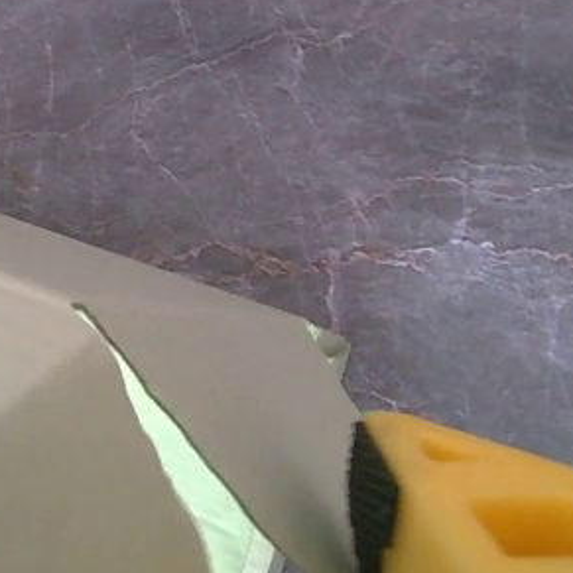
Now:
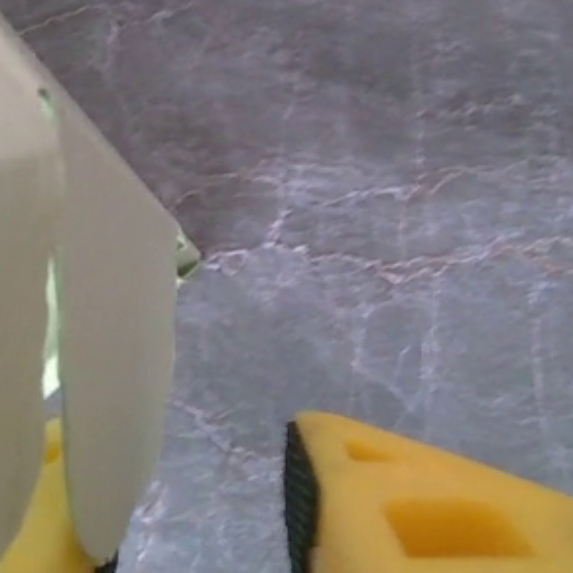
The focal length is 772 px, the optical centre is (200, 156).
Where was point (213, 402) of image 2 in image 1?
[408, 393]
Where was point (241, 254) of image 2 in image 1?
[429, 251]
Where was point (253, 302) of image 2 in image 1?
[443, 296]
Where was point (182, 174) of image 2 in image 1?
[367, 179]
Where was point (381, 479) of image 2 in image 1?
on the gripper
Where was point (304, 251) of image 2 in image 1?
[490, 246]
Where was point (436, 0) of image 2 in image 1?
out of view
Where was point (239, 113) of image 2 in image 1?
[420, 120]
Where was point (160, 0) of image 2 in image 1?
[340, 24]
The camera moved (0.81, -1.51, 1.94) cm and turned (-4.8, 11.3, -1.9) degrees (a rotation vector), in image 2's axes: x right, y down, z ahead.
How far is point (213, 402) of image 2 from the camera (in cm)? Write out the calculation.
Match in image 1: (408, 393)
Lens distortion: small
Without the rotation = (408, 393) rotated by (4.8, -11.3, 1.9) degrees = (242, 321)
Disparity in y = 321 - 402 = -81 px
Pixels from centre = 321 - 156 = 165 px
Depth = (focal length * move down - pixels from centre * move ahead) / disparity = (772 * (-1.51) - 165 * 1.94) / (-81) = (-1165.72 - 320.1) / (-81) = -1485.82 / (-81) = 18.3 cm
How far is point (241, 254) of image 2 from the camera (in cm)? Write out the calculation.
Match in image 1: (429, 251)
Lens distortion: small
Without the rotation = (429, 251) rotated by (4.8, -11.3, 1.9) degrees = (267, 188)
Disparity in y = 188 - 254 = -66 px
Pixels from centre = 188 - 156 = 32 px
Depth = (focal length * move down - pixels from centre * move ahead) / disparity = (772 * (-1.51) - 32 * 1.94) / (-66) = (-1165.72 - 62.08) / (-66) = -1227.8 / (-66) = 18.6 cm
